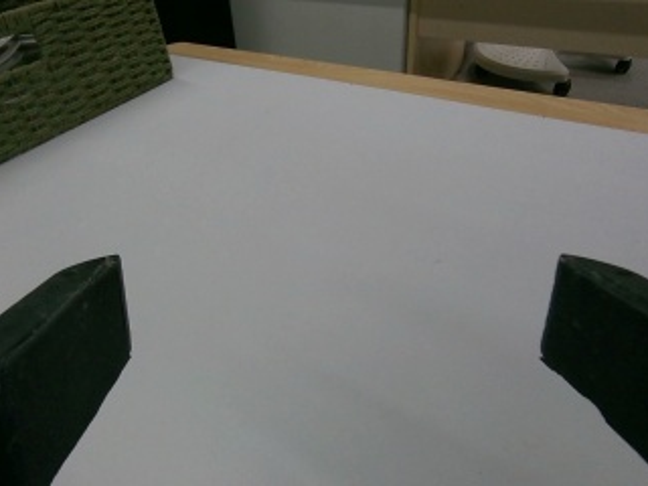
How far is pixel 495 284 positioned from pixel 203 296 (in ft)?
0.57

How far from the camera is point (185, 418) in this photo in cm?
21.1

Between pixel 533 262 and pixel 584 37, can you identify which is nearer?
pixel 533 262

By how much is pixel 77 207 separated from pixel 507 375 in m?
0.34

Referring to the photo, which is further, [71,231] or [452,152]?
[452,152]

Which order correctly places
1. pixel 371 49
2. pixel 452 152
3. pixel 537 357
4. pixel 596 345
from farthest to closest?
1. pixel 371 49
2. pixel 452 152
3. pixel 537 357
4. pixel 596 345

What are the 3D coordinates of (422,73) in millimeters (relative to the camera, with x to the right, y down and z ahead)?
(346, -602, 1588)

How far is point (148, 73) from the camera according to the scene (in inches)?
20.46

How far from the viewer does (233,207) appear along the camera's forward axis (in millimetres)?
338

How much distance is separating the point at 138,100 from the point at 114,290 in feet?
1.63

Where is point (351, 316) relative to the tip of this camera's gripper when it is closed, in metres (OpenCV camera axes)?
(0.014, 0.036, 0.140)

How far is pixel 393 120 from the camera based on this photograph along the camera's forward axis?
0.42 m

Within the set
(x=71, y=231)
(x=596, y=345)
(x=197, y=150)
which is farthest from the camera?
(x=197, y=150)

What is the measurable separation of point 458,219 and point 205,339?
18.6 cm

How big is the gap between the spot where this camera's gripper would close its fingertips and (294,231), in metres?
0.20

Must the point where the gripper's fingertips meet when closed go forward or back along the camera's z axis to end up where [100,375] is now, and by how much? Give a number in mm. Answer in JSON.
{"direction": "back", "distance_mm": 34}

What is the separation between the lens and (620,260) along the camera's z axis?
0.27 metres

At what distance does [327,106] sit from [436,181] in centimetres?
16.9

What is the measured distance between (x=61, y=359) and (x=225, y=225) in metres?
0.26

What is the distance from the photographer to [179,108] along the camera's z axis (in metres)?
0.48

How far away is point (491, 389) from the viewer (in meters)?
0.21

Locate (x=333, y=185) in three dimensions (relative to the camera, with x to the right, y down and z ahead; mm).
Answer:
(6, -46, 352)

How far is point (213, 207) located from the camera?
339 mm

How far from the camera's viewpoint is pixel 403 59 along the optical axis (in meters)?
1.50

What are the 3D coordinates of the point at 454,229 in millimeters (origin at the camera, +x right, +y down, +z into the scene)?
(87, -9, 304)

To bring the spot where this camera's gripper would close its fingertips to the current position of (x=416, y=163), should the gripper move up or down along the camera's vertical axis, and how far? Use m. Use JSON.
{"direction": "up", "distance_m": 0.072}

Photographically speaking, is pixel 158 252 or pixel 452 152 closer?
pixel 158 252
